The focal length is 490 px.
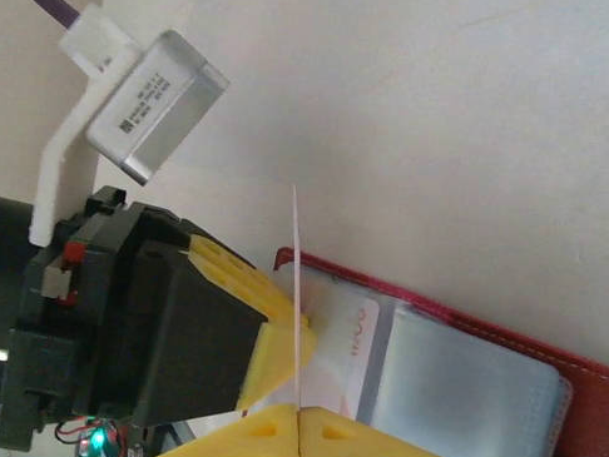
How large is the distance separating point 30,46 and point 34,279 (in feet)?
1.681

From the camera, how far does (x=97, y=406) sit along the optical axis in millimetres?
158

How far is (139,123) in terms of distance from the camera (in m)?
0.151

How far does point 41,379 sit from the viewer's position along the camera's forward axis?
0.136 metres

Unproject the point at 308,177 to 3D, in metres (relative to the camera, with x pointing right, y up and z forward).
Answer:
(0.002, 0.024, 0.235)

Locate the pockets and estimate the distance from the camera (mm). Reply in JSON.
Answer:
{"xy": [468, 393], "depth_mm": 146}

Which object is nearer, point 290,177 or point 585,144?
point 585,144

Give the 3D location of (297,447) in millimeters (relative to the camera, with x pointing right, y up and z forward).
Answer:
(-1, -33, 72)

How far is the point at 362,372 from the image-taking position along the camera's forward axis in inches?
7.14

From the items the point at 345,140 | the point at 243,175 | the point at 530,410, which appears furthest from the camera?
the point at 243,175

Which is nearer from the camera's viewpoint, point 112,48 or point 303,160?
point 112,48

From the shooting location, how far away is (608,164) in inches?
5.36

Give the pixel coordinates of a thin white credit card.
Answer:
[296, 274]

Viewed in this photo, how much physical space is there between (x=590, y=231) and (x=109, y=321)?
14.6 centimetres

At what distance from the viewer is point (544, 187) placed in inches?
5.86

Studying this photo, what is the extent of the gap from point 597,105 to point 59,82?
58.2 cm

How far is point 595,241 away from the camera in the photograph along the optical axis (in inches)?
5.37

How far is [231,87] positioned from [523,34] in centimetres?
18.0

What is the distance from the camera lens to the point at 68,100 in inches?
22.94
